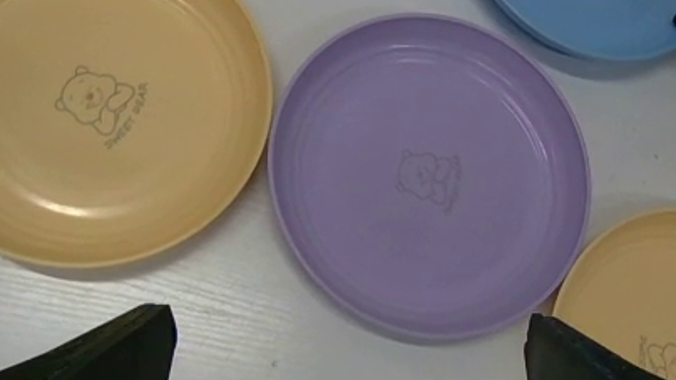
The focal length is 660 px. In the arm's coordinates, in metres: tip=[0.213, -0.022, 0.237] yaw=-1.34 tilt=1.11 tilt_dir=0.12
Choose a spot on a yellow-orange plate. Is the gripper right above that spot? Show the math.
Yellow-orange plate: pixel (76, 82)
Where the gripper would land: (268, 366)
Error right in the image ≈ -0.117 m
Error up in the image ≈ 0.157 m
Image right, in the arm's axes = (cos(yaw), sin(yaw)) = (cos(-1.34), sin(-1.34)) = (0.229, -0.973)
Image up, in the arm's axes = (-sin(yaw), cos(yaw)) = (0.973, 0.229)
Move = error right · image right + error up · image up = -0.117 · (0.229, -0.973) + 0.157 · (0.973, 0.229) = (0.126, 0.150) m
New position = tip + move = (0.213, -0.022) + (0.126, 0.150) = (0.339, 0.128) m
Distance to move = √(0.126² + 0.150²) = 0.196 m
Lined up (within 0.02 m)? 0.196 ≥ 0.02, so no
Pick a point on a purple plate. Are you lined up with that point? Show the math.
Purple plate: pixel (429, 169)
Where the gripper would land: (268, 366)
Error right in the image ≈ 0.094 m
Error up in the image ≈ 0.123 m
Image right, in the arm's axes = (cos(yaw), sin(yaw)) = (cos(-1.34), sin(-1.34)) = (0.229, -0.973)
Image up, in the arm's axes = (-sin(yaw), cos(yaw)) = (0.973, 0.229)
Move = error right · image right + error up · image up = 0.094 · (0.229, -0.973) + 0.123 · (0.973, 0.229) = (0.141, -0.063) m
New position = tip + move = (0.213, -0.022) + (0.141, -0.063) = (0.354, -0.085) m
Distance to move = √(0.141² + (-0.063)²) = 0.154 m
Lined up (within 0.02 m)? 0.154 ≥ 0.02, so no
